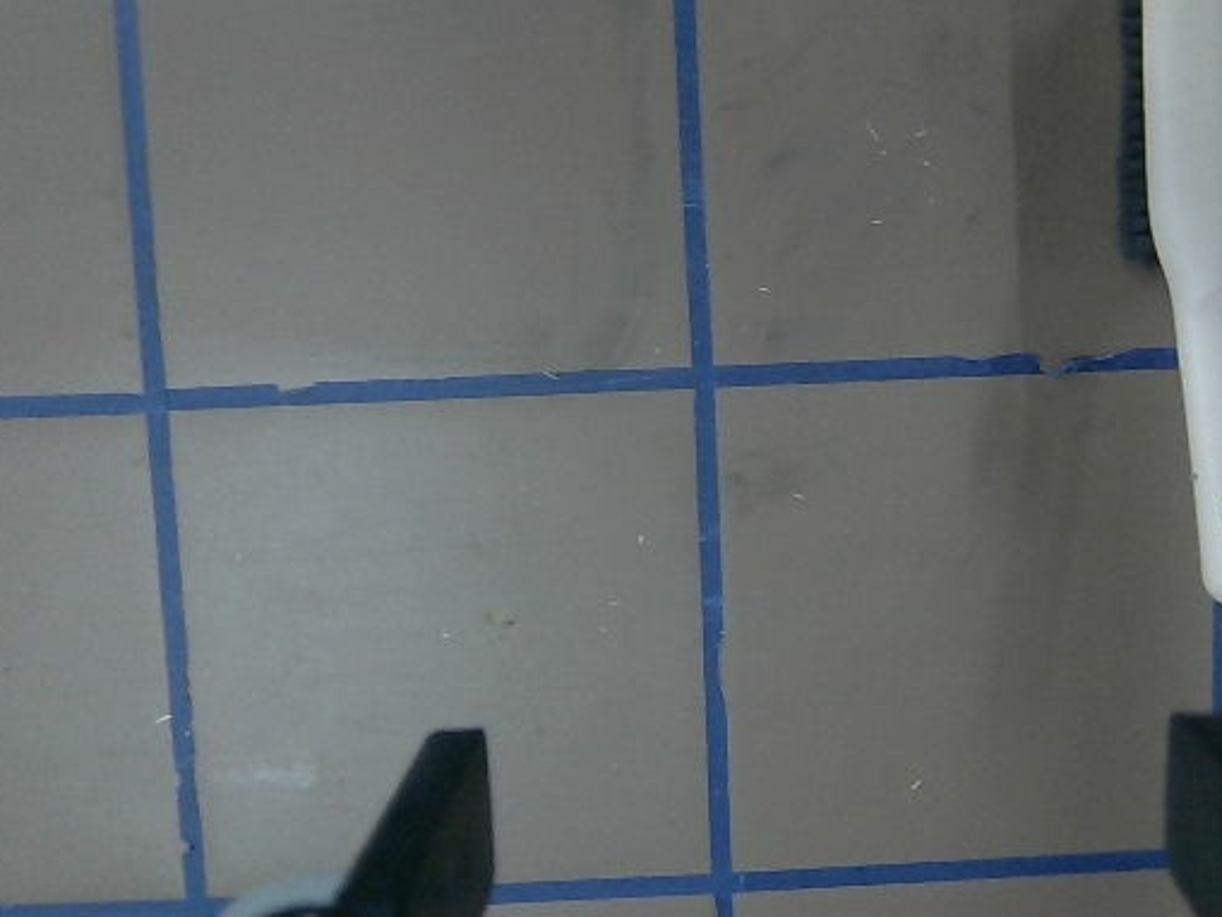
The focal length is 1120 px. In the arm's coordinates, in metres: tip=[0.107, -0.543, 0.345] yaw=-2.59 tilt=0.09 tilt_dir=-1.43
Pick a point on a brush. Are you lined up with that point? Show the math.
Brush: pixel (1182, 30)
Where the gripper would land: (743, 460)
Gap right in the image ≈ 0.176 m
Gap up in the image ≈ 0.173 m
Image right, in the arm's axes = (cos(yaw), sin(yaw)) = (cos(-2.59), sin(-2.59)) = (-0.852, -0.524)
Image up, in the arm's axes = (-sin(yaw), cos(yaw)) = (0.524, -0.852)
Move = gap right * image right + gap up * image up = 0.176 * (-0.852, -0.524) + 0.173 * (0.524, -0.852) = (-0.059, -0.240) m
Goal = tip + move = (0.107, -0.543) + (-0.059, -0.240) = (0.048, -0.783) m
Length of the move = sqrt((-0.059)^2 + (-0.240)^2) = 0.247 m
Lined up (within 0.02 m)? 0.247 >= 0.02, so no
